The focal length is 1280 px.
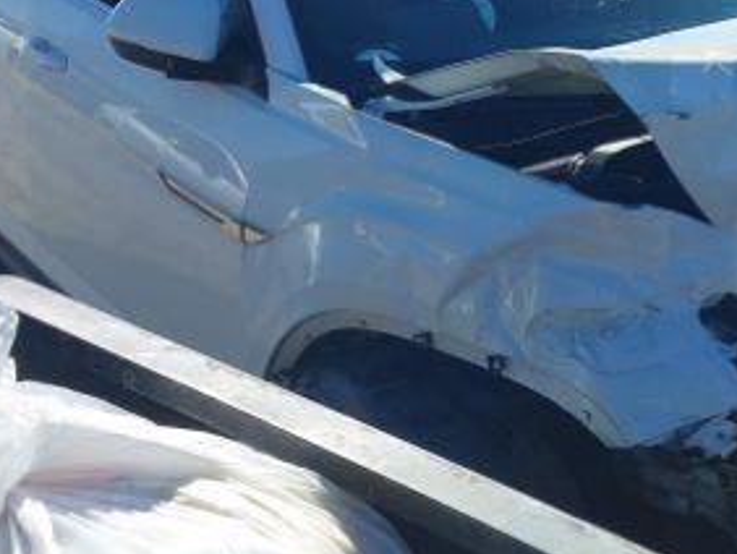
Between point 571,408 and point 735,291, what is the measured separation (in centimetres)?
36

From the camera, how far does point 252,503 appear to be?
1.70 m

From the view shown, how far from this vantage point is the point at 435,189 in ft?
8.23

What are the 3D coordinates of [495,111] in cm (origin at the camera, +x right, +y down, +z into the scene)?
(27, -36, 275)

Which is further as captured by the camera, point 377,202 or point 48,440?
point 377,202

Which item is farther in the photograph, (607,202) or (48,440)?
(607,202)

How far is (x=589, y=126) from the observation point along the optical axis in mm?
2710

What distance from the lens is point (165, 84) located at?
127 inches

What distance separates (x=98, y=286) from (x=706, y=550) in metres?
1.95

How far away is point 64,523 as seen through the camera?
1670 millimetres

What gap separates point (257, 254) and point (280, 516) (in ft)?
4.29

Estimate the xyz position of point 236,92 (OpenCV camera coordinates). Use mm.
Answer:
(-302, -427, 2998)

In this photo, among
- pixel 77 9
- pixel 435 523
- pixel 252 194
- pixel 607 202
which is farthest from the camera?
pixel 77 9

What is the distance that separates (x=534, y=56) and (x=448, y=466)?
98cm

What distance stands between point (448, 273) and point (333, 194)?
0.42 meters

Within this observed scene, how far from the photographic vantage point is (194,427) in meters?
2.05

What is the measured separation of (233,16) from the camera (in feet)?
10.0

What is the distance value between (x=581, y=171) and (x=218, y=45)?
0.95 metres

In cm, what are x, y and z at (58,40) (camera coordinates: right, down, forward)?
(-86, -66, 368)

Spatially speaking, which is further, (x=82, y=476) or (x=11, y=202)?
(x=11, y=202)

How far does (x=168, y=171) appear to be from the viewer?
322 cm

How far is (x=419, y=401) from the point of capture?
2.57 m

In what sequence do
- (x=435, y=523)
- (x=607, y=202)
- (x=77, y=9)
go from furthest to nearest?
(x=77, y=9) > (x=607, y=202) > (x=435, y=523)
